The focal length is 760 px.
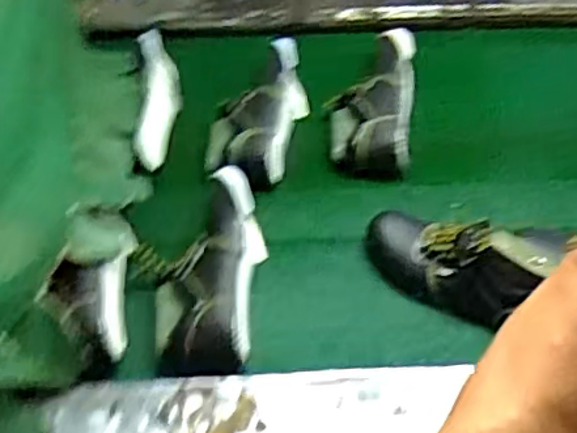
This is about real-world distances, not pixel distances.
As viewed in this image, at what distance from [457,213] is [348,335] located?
0.309 metres

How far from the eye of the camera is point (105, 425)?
857 mm

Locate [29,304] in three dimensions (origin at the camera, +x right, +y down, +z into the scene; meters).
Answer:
(-0.297, 0.100, 0.880)

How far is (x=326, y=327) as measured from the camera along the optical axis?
1029 millimetres

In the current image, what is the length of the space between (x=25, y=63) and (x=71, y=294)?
1.148ft

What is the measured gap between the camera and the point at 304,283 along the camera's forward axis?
1.084 metres

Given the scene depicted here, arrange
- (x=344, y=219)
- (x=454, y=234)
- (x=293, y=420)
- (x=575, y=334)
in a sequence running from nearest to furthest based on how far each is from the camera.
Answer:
(x=575, y=334) → (x=293, y=420) → (x=454, y=234) → (x=344, y=219)

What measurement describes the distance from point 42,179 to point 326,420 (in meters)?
0.458

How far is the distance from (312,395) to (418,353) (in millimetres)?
179

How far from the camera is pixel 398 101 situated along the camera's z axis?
1.206 m

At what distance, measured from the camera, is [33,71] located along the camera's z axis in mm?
1083

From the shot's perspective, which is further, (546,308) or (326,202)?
(326,202)

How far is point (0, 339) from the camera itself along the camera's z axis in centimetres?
84.4

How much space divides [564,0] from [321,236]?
721mm

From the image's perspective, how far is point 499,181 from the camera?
1208 millimetres

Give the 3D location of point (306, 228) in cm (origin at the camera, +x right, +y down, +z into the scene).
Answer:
(2.8, 1.8, 114.5)

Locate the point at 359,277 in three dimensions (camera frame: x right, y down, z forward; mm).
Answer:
(101, 88, 1083)

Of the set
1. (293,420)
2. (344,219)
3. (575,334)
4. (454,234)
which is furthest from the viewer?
(344,219)

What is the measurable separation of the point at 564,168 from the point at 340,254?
0.410 meters

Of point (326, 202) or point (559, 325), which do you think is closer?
point (559, 325)

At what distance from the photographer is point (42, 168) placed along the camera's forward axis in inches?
38.33

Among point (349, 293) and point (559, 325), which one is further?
point (349, 293)

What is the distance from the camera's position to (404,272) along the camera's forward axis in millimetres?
1035
